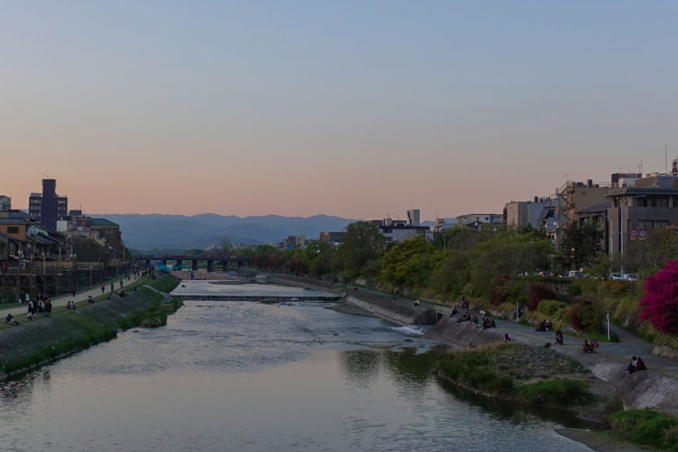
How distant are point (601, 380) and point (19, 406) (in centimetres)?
3065

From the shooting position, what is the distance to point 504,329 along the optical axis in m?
72.1

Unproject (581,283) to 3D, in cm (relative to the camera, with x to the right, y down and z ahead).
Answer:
(2069, 496, 7891)

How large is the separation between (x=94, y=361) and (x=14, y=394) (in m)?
15.2

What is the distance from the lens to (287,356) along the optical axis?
65.9m

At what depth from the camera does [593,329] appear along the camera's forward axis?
64457mm

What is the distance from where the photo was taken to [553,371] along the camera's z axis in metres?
51.8

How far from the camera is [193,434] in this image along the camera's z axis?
120 feet

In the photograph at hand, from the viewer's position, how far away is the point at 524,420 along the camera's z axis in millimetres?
43146

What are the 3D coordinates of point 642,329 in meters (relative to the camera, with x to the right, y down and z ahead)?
(20.10, 6.89, 61.89)

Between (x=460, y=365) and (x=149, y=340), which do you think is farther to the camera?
(x=149, y=340)

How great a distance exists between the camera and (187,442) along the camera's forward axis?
3523 centimetres

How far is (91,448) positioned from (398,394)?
2047cm

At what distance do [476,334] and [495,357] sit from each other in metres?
14.7

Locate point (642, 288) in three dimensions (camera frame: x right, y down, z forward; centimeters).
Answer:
(2140, 440, 6563)

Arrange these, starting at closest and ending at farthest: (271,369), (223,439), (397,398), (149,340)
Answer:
1. (223,439)
2. (397,398)
3. (271,369)
4. (149,340)

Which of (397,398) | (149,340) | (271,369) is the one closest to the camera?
(397,398)

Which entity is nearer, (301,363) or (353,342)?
(301,363)

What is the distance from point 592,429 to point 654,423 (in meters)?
3.65

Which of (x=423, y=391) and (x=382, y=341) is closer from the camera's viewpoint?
(x=423, y=391)

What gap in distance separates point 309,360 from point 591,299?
21853 millimetres

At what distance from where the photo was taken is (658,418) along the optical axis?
38.4 metres

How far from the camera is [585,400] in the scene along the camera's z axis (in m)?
45.5
